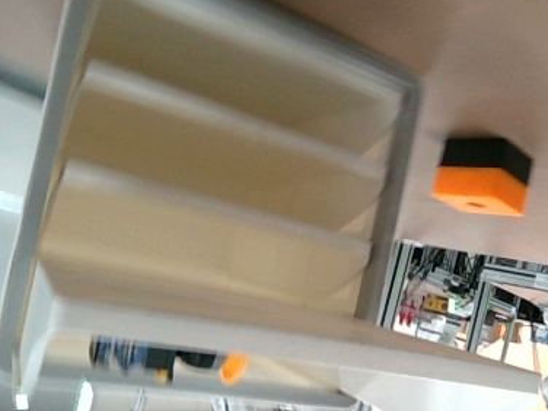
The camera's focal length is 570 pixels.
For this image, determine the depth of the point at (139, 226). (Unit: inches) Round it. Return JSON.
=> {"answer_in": 16}
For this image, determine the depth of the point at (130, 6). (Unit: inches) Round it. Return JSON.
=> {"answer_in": 16}
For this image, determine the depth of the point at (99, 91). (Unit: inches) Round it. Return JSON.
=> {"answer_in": 16}
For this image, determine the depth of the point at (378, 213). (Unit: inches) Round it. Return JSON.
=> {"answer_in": 19}
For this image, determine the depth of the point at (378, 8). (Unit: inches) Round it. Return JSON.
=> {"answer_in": 16}
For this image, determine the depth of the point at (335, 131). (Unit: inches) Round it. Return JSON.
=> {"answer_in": 20}
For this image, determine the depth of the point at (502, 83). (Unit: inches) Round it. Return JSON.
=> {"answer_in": 18}
